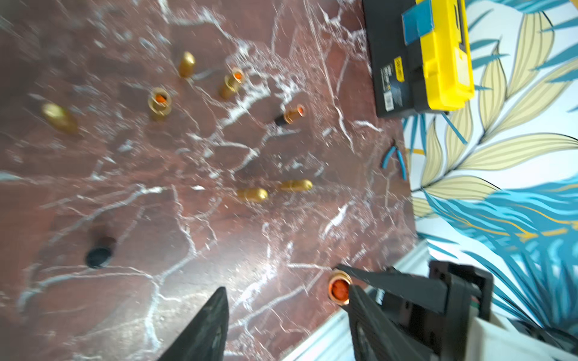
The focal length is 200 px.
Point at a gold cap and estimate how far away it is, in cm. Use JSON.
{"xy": [187, 62], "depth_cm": 25.5}
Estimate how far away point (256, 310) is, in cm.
32.7
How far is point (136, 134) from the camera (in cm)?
24.8
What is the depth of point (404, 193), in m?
0.641
